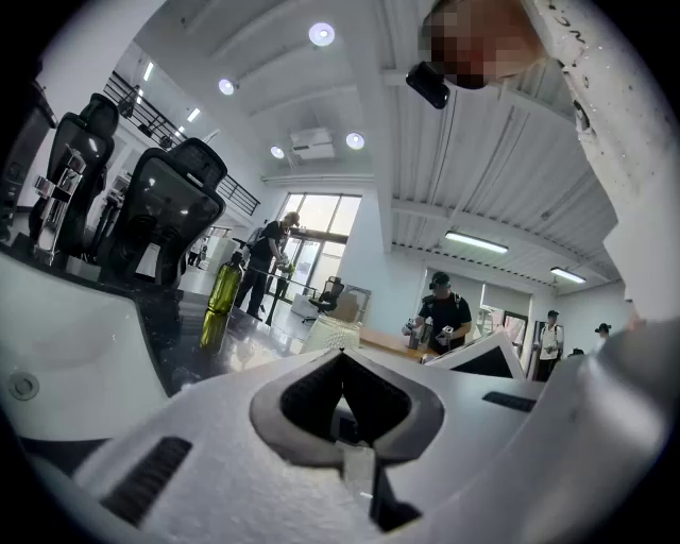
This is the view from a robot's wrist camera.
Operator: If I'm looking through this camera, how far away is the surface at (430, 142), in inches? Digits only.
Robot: 60.1
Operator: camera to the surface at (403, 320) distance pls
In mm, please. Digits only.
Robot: 3776
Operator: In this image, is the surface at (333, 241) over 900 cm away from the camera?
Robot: nope
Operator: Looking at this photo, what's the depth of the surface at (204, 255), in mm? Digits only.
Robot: 4981
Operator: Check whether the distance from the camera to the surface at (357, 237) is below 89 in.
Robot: nope
